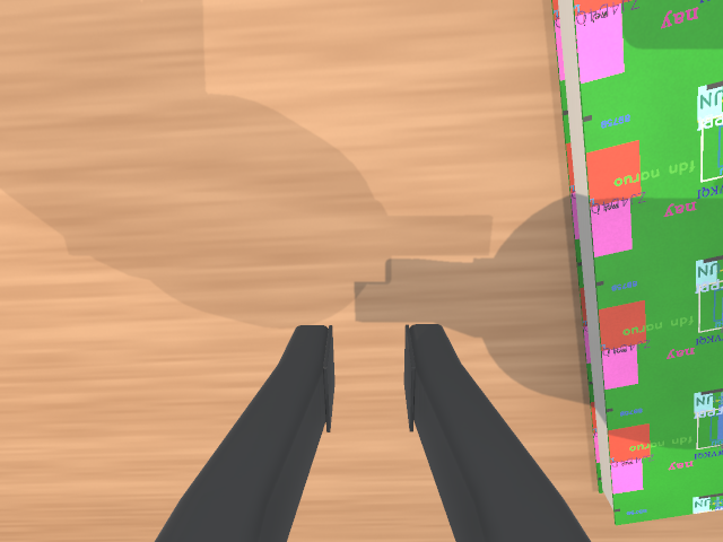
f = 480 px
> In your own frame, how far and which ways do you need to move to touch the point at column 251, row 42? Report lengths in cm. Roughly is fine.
Left 4 centimetres, up 8 centimetres and forward 5 centimetres
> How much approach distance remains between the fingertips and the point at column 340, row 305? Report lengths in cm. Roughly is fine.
Around 5 centimetres
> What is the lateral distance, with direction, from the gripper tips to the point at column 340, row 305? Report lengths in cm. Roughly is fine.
Left 1 centimetre
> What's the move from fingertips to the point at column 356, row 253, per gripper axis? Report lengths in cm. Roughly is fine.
Left 0 centimetres, up 1 centimetre and forward 5 centimetres
